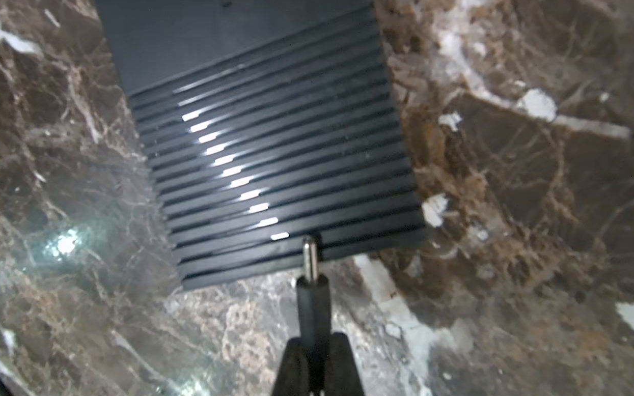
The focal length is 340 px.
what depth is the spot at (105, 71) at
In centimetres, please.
~11.4 cm
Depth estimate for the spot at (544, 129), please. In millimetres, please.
~93 mm
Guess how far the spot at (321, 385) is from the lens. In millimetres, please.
~87 mm
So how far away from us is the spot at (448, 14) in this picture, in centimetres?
~9.0 cm
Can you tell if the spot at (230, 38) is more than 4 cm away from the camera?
yes
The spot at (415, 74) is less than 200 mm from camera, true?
yes
